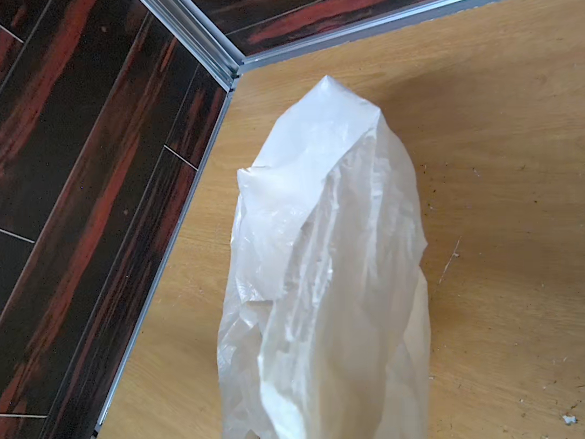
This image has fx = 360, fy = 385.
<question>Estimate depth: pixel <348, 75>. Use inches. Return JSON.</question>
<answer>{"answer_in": 20.2}</answer>
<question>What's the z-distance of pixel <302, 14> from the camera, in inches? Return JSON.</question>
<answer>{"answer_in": 23.8}</answer>
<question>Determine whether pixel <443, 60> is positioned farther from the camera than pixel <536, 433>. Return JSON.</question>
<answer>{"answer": true}</answer>
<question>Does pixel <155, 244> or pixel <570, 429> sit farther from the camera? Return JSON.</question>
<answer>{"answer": "pixel <155, 244>"}</answer>
